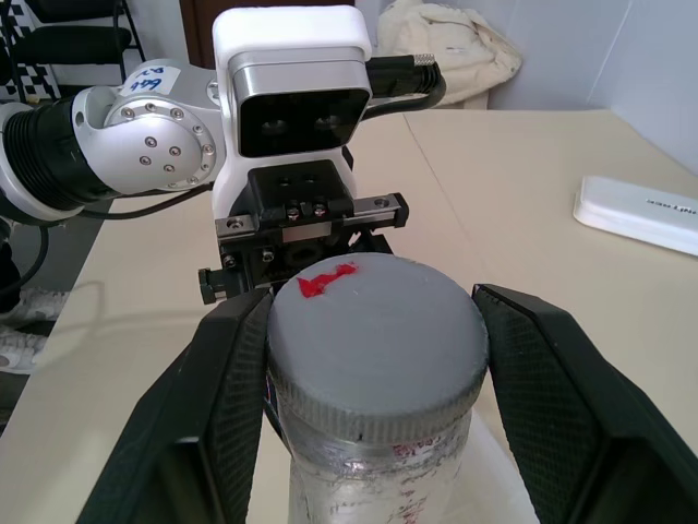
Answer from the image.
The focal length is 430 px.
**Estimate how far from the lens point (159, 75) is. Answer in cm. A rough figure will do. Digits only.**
23

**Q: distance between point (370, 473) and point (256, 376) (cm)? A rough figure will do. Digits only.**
3

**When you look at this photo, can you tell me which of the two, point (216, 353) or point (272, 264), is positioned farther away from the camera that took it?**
point (272, 264)

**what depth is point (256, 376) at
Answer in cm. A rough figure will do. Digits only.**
8

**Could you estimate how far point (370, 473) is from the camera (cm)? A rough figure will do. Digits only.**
9

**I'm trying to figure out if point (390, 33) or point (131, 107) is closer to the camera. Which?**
point (131, 107)

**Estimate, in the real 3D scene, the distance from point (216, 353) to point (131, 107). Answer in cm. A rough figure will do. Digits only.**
19

